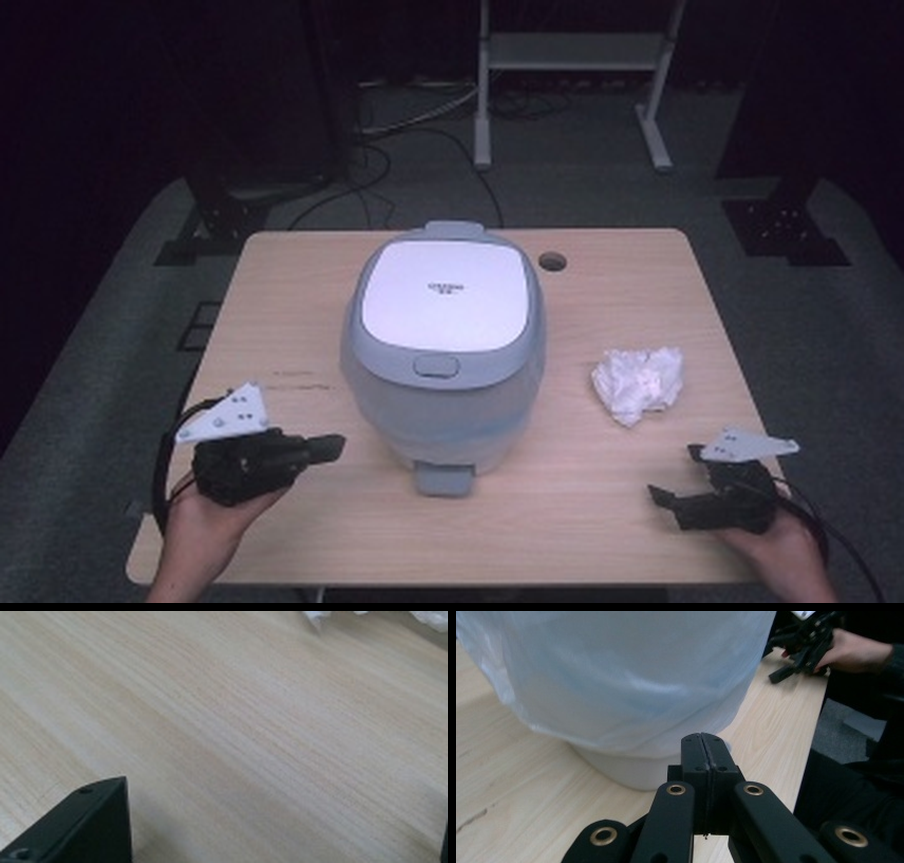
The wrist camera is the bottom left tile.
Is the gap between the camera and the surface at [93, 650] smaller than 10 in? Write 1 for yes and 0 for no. 1
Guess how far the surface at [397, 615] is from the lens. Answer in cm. 14.6 cm
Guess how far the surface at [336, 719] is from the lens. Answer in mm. 122 mm
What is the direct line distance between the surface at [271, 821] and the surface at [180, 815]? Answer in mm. 25 mm
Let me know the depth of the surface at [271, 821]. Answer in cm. 10.5 cm
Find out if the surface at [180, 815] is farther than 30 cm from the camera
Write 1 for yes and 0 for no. 0
